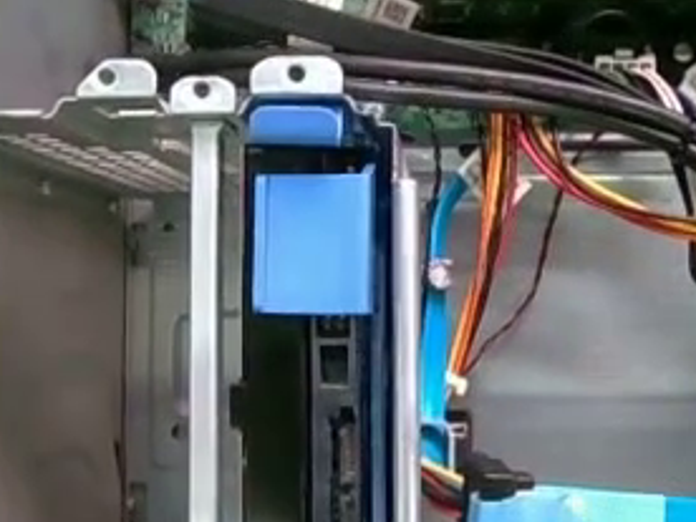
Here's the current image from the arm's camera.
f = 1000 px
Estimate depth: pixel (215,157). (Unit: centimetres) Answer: 19.2 centimetres.
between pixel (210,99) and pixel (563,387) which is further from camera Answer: Farther: pixel (563,387)
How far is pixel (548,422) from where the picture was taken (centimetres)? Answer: That's 33.2 centimetres.
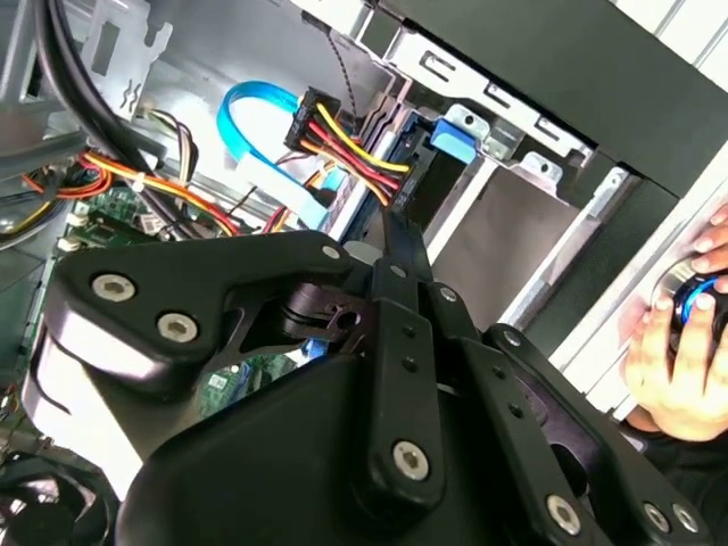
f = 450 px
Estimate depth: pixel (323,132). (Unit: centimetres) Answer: 16.9 centimetres.
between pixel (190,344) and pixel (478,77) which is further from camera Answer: Farther: pixel (478,77)
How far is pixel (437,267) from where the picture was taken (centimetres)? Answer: That's 33.7 centimetres.
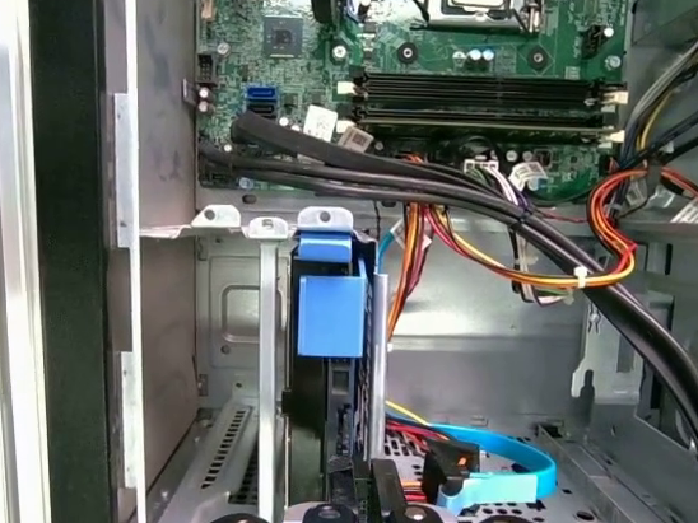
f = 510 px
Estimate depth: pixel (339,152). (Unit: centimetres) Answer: 22.4 centimetres.
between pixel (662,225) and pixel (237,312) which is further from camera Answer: Farther: pixel (237,312)
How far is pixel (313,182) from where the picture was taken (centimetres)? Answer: That's 22.6 centimetres.
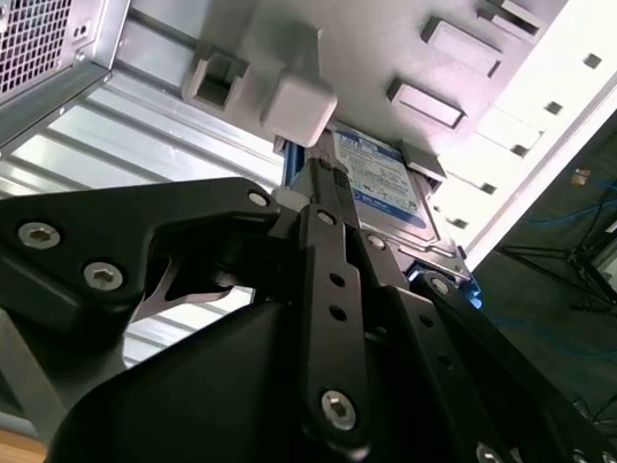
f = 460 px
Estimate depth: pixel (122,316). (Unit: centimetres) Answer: 7.1 centimetres.
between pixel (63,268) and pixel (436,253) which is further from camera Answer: Farther: pixel (436,253)
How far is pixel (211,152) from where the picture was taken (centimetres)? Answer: That's 37.4 centimetres.
